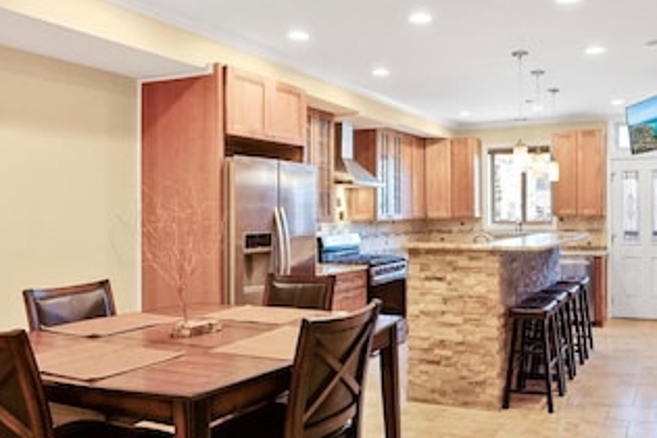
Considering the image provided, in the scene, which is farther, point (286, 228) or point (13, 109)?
point (286, 228)

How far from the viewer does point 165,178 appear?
4.62m

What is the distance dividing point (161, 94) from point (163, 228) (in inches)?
37.0

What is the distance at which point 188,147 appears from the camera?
14.9 ft

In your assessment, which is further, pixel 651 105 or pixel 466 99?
pixel 466 99

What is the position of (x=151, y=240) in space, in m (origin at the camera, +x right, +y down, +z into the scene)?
(-1.22, 0.17, 4.70)

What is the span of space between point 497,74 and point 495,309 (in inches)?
95.6

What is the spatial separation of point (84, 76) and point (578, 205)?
5.59 metres

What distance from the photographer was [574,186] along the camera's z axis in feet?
24.1

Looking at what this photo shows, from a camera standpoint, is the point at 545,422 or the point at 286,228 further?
the point at 286,228

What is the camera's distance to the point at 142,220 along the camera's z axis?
4696mm

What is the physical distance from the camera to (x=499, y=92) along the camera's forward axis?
6.25 m

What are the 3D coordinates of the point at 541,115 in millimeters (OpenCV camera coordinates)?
(2698, -1308, 7490)

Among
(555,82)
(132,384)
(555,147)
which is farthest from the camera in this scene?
(555,147)

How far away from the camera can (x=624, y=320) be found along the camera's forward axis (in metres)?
7.21

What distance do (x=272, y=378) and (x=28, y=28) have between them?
8.42 ft

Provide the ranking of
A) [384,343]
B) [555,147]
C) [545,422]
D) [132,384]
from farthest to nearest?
[555,147]
[545,422]
[384,343]
[132,384]

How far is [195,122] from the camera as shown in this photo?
4524 millimetres

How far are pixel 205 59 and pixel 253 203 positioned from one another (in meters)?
1.02

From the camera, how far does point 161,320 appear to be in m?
2.98

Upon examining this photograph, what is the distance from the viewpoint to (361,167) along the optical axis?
6.96 metres

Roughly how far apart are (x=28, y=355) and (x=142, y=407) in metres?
0.32

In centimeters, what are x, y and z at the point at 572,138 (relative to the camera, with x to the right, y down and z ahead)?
(308, -102, 739)
